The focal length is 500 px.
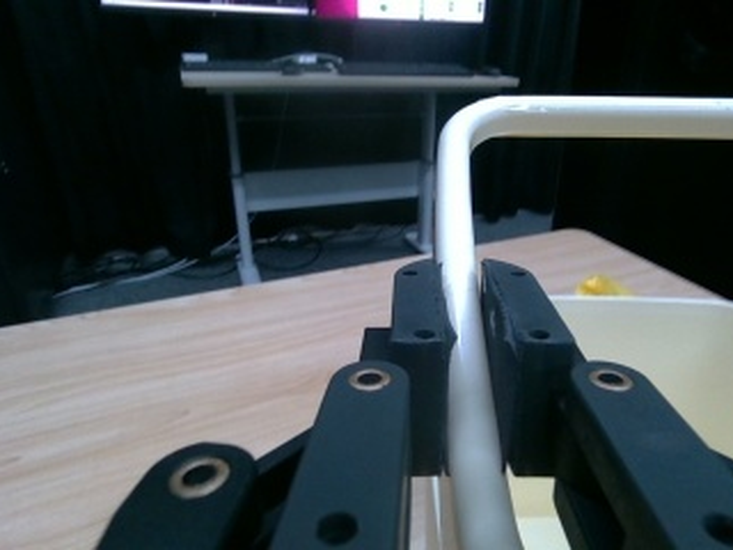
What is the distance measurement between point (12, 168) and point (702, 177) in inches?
71.86

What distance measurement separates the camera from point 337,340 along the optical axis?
437 mm

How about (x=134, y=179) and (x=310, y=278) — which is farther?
(x=134, y=179)

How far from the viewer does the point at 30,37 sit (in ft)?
5.36

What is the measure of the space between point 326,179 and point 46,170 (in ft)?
3.08

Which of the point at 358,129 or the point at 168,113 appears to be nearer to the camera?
the point at 168,113

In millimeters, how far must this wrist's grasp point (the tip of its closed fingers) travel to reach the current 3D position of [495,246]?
528

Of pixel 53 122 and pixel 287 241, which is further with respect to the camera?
pixel 287 241

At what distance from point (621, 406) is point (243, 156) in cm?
200.7

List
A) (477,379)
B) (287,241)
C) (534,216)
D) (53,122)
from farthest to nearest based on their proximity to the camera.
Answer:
(534,216) > (287,241) > (53,122) > (477,379)

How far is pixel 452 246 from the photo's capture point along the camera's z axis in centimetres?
11.7

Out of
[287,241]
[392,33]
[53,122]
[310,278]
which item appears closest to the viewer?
[310,278]

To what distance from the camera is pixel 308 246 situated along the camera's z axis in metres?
2.14

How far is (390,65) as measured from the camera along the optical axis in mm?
1617

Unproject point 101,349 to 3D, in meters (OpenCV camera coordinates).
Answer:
(-0.216, 0.061, 0.428)

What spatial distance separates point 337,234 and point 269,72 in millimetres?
900

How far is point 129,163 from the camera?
6.203ft

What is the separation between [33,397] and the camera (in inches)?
14.89

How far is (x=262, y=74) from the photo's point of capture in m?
1.43

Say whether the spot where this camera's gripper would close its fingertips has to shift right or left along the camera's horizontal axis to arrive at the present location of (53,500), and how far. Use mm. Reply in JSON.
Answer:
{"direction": "left", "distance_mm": 197}

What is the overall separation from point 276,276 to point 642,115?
1.80m

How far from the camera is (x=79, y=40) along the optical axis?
1.70 m

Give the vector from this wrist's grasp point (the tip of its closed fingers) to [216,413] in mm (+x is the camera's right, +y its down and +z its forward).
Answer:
(-124, 90, 247)

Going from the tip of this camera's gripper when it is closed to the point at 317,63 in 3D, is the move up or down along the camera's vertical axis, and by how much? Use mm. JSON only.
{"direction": "up", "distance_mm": 710}

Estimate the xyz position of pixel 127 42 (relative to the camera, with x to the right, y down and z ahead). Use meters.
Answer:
(-0.780, -0.763, 1.700)

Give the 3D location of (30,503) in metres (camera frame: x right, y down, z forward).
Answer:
(-0.189, 0.129, 0.298)

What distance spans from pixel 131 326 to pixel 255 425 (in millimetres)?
182
